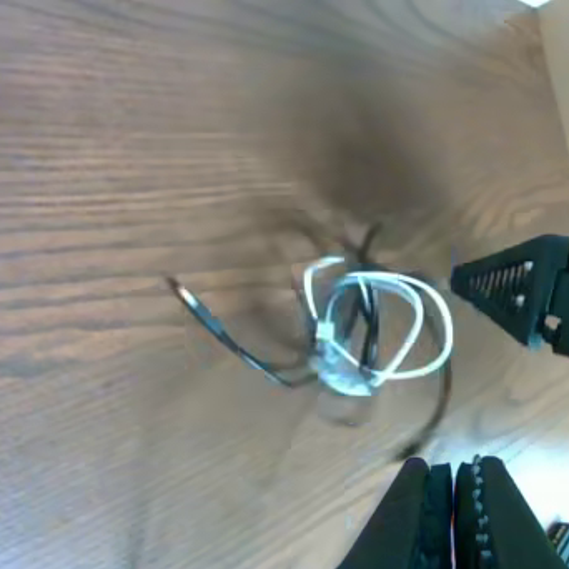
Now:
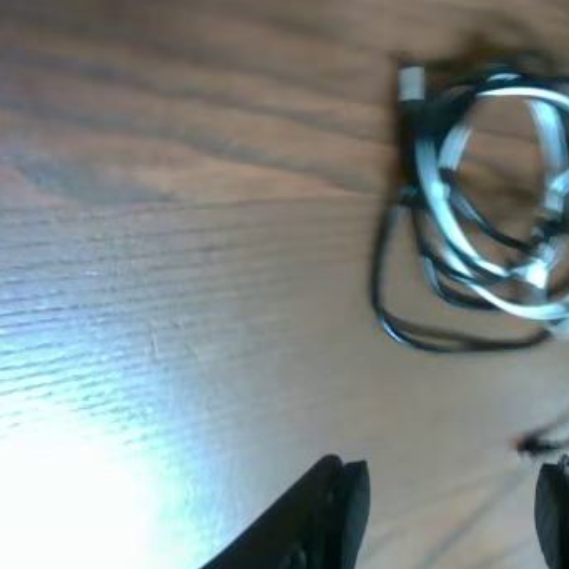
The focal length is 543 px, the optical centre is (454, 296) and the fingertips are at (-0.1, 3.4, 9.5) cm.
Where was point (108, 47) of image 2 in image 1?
[20, 289]
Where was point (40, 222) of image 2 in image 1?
[0, 395]
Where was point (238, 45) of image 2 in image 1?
[93, 265]
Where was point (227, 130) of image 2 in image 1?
[100, 313]
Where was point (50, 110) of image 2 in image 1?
out of view
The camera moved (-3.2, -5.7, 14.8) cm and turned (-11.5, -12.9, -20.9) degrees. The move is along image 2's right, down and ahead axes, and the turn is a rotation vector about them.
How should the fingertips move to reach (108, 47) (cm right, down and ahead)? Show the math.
In image 1: (20, 289)
Lens distortion: small
Corrected for the turn = (20, 289) rotated by (11.5, 12.9, 20.9) degrees = (221, 67)
Disparity in x = 221 - 108 = 113 px
Pixels from centre = 221 - 454 = -233 px
Depth = (focal length * move right - pixels from centre * move ahead) / disparity = (543 * (-3.2) - (-233) * 14.8) / 113 = (-1737.6 - (-3448.4)) / 113 = 1710.8 / 113 = 15.1 cm
Right of the camera ~ -9.8 cm
Down from the camera ~ -7.0 cm
From the fingertips = (right, down, depth) - fingertips = (-9.8, -7.0, 15.1) - (-0.1, 3.4, 9.5) = (-9.7, -10.4, 5.6) cm
Between the fingers? no
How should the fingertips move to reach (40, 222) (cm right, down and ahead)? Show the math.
In image 1: (0, 395)
Lens distortion: small
Corrected for the turn = (0, 395) rotated by (11.5, 12.9, 20.9) degrees = (186, 155)
Disparity in x = 186 - 40 = 146 px
Pixels from centre = 186 - 454 = -268 px
Depth = (focal length * move right - pixels from centre * move ahead) / disparity = (543 * (-3.2) - (-268) * 14.8) / 146 = (-1737.6 - (-3966.4)) / 146 = 2228.8 / 146 = 15.3 cm
Right of the camera = (x - centre x) * depth / focal length = (40 - 454) * 15.3 / 543 = -11.7 cm
Down from the camera = (y - centre y) * depth / focal length = (222 - 296) * 15.3 / 543 = -2.1 cm
From the fingertips = (right, down, depth) - fingertips = (-11.7, -2.1, 15.3) - (-0.1, 3.4, 9.5) = (-11.6, -5.5, 5.8) cm
Between the fingers? no
